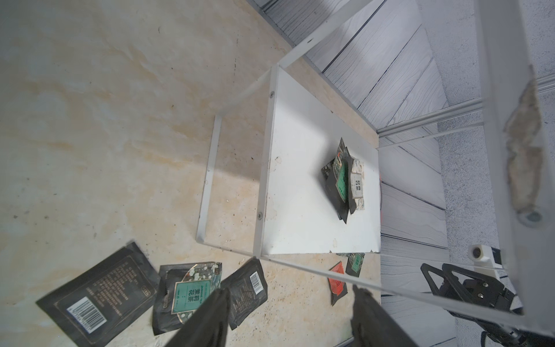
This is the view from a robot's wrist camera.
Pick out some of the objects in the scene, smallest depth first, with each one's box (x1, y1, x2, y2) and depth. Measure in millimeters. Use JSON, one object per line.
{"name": "black snack packet", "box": [36, 242, 160, 347], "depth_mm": 214}
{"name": "black snack packet", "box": [321, 138, 351, 224], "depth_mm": 258}
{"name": "black snack packet", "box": [152, 262, 222, 335], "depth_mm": 261}
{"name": "black snack packet", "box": [221, 258, 268, 330], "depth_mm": 344}
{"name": "black snack packet", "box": [328, 261, 348, 306], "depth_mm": 535}
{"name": "black snack packet", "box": [345, 253, 365, 277], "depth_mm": 618}

